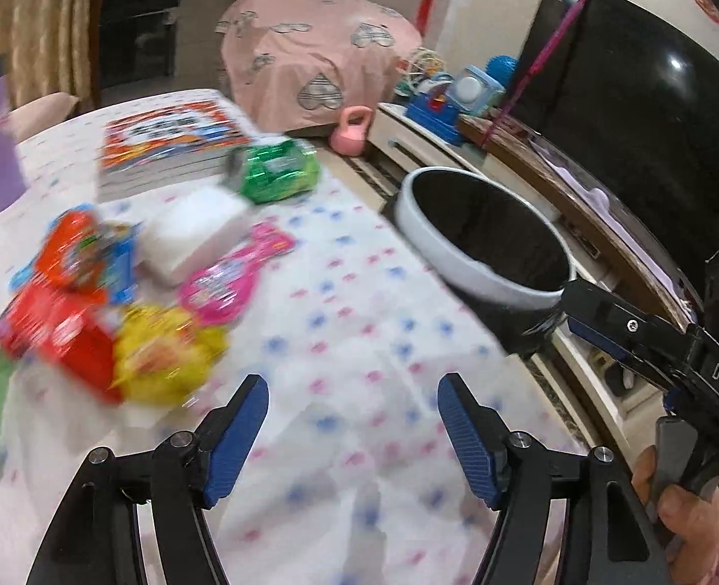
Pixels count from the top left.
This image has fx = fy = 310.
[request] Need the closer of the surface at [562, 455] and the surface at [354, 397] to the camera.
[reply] The surface at [562, 455]
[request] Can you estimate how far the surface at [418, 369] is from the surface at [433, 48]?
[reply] 1.600m
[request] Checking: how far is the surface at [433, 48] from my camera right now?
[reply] 1.145m
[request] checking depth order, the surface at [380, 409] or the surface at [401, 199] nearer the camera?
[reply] The surface at [380, 409]
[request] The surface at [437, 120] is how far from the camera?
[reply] 1.042m
